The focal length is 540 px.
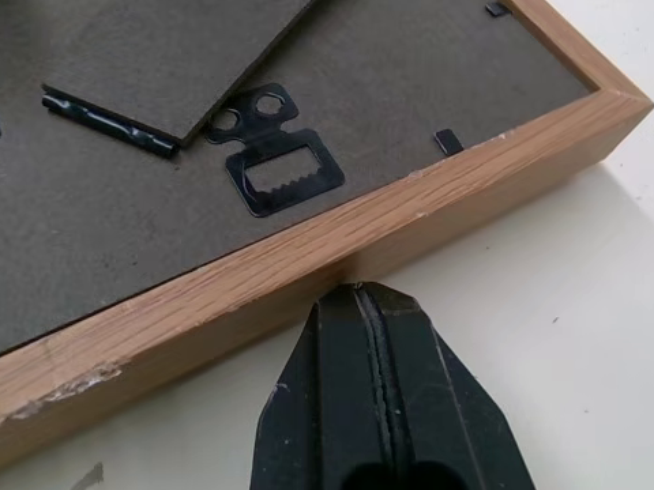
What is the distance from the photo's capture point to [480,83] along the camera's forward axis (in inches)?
4.75

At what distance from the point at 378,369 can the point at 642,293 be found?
0.09 m

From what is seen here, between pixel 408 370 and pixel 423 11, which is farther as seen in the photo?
pixel 423 11

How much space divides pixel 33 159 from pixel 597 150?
0.394 feet

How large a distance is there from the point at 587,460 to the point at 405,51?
9.4 cm

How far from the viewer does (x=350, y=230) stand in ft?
0.31

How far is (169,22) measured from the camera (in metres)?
0.11

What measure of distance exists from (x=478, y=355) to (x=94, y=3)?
112mm

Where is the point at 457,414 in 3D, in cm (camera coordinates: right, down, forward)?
(1.5, 2.0, 6.3)

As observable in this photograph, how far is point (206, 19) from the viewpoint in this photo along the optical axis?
115mm

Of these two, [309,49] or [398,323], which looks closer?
[398,323]

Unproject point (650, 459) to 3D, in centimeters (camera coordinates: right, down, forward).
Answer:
(6.3, 4.2, 10.6)

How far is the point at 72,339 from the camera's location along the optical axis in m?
0.08

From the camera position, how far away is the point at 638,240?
133 millimetres

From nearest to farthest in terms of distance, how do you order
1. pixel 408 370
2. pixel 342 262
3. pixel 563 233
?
pixel 408 370, pixel 342 262, pixel 563 233

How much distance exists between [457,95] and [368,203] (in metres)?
0.04

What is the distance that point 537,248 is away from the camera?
0.418 feet

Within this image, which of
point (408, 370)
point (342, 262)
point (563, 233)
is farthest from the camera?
point (563, 233)

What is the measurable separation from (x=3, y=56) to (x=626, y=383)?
14.6 cm

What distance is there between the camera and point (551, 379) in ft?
0.37

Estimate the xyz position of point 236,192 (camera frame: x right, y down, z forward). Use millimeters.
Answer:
(-17, -9, 97)

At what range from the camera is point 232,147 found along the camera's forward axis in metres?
0.10
